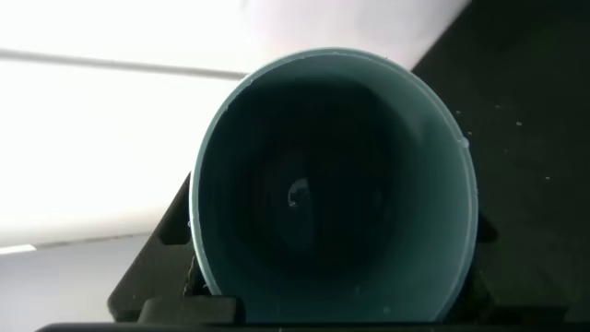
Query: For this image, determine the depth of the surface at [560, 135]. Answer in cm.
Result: Around 19.1 centimeters.
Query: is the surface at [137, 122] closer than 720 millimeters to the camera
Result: Yes.
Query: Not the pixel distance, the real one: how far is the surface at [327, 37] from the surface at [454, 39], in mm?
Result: It's about 109 millimeters.
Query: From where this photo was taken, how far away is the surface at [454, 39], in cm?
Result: The depth is 25.5 centimeters.
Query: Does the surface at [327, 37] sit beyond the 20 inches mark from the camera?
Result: No.
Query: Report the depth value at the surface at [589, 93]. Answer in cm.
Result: I'd estimate 17.7 centimeters.
